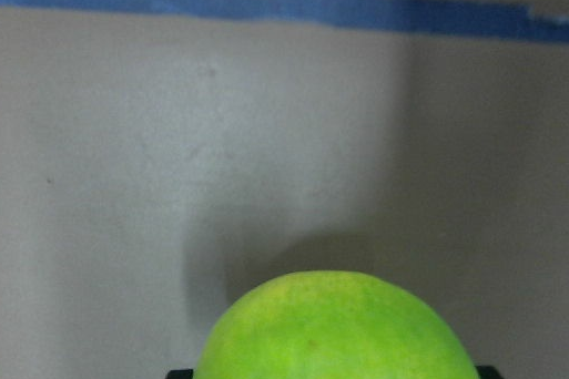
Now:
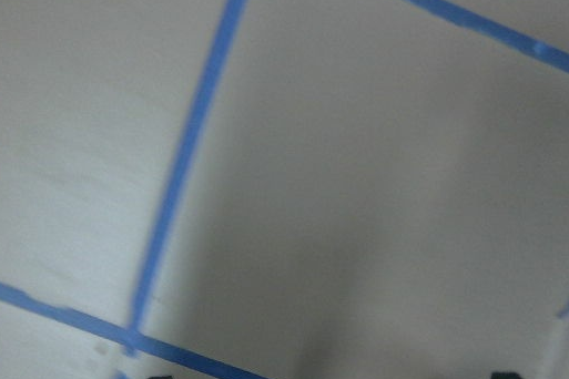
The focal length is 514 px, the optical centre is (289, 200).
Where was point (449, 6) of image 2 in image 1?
out of view
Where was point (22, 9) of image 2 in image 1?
out of view
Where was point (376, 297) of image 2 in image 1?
out of view
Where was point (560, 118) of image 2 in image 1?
out of view
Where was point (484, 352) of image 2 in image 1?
out of view
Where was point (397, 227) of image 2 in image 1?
out of view
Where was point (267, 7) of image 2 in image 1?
out of view
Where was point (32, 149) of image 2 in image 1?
out of view
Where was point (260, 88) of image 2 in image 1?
out of view
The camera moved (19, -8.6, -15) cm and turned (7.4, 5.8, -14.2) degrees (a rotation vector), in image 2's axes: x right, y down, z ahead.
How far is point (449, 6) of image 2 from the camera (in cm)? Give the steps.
In image 1: out of view, so can't triangulate
Estimated depth ~ 29.6 cm
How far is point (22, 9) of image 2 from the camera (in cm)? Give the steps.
In image 1: out of view, so can't triangulate
Estimated depth ~ 29.2 cm
